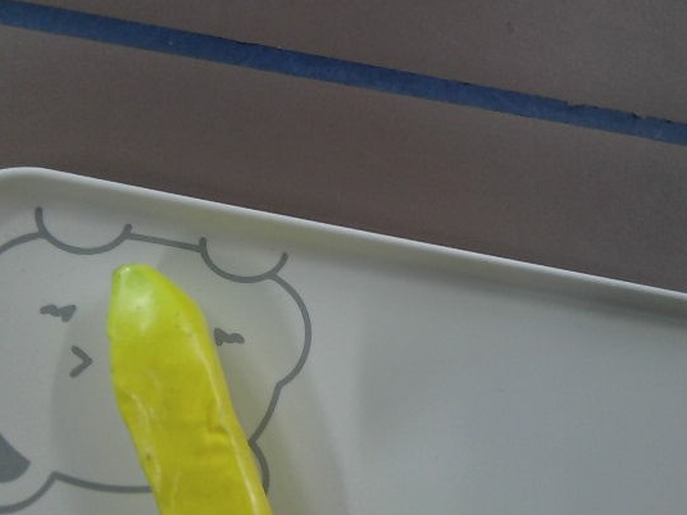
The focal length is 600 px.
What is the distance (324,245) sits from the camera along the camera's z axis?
218 mm

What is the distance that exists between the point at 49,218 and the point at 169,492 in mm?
101

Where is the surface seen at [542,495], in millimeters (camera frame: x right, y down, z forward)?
(75, 89, 222)

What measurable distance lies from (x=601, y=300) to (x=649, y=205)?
48mm

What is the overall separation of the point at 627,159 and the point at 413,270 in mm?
106

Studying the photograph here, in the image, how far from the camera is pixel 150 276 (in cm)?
19.0

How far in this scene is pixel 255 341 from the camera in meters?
0.21

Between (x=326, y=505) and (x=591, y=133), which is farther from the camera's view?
(x=591, y=133)

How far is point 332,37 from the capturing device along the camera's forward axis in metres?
0.23

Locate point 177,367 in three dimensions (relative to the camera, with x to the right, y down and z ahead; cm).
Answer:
(-4.9, 3.3, 18.1)

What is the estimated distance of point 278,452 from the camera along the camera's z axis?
8.28 inches

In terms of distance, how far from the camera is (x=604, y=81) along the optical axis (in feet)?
0.81

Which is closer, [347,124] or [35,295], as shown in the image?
[35,295]

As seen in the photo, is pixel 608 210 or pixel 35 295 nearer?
pixel 35 295

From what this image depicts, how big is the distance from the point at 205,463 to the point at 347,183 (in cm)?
10.9

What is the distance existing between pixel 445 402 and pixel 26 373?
14.4cm

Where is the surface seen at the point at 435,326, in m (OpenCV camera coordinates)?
(0.034, 0.026, 0.223)

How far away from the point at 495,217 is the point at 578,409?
0.265ft

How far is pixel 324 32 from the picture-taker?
0.23 m

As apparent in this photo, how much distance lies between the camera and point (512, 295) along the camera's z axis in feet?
0.75

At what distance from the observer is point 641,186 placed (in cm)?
24.4
